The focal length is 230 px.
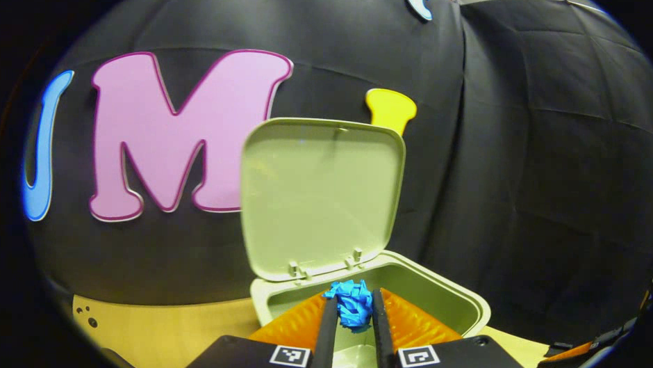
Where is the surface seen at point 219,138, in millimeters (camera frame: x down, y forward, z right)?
(-85, 331, -177)

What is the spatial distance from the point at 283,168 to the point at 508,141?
934 mm

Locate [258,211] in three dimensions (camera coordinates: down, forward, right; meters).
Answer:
(0.030, 0.210, -0.067)

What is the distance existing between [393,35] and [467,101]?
540 millimetres

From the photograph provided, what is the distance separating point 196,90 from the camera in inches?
11.23

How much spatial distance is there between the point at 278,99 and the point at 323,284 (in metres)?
0.338

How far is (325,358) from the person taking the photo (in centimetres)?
5.9

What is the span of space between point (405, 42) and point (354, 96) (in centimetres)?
30.2

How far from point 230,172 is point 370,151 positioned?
23.8 cm

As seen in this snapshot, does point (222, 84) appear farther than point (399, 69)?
No

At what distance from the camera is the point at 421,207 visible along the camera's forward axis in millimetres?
729

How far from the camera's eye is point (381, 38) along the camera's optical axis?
438mm

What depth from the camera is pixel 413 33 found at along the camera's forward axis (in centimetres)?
50.2

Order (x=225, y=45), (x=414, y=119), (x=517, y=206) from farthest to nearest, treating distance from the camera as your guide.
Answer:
1. (x=517, y=206)
2. (x=414, y=119)
3. (x=225, y=45)

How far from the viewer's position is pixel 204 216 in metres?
0.351

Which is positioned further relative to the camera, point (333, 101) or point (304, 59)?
point (333, 101)

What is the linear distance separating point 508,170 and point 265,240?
94.2cm

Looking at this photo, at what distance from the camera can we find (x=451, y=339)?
0.198 ft

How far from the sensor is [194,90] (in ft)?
0.926

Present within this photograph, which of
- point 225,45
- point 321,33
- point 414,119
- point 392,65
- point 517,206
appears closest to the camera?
point 225,45

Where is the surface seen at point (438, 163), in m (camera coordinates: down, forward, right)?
(-0.091, 0.732, 0.405)

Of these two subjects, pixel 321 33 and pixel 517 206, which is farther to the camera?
pixel 517 206

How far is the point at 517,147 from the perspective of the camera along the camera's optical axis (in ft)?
2.149
